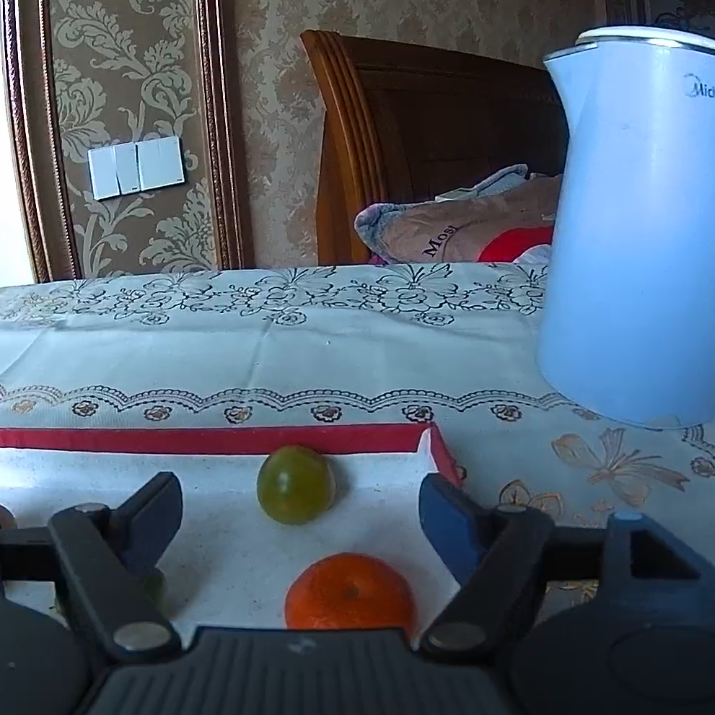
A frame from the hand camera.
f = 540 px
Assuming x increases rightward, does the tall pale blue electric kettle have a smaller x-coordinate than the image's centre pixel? no
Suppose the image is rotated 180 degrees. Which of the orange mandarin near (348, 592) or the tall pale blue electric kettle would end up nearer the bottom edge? the tall pale blue electric kettle
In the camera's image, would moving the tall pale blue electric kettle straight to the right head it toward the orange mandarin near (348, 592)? no
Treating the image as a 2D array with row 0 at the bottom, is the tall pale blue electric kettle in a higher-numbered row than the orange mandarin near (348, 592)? yes
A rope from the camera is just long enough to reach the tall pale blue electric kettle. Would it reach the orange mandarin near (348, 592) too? yes
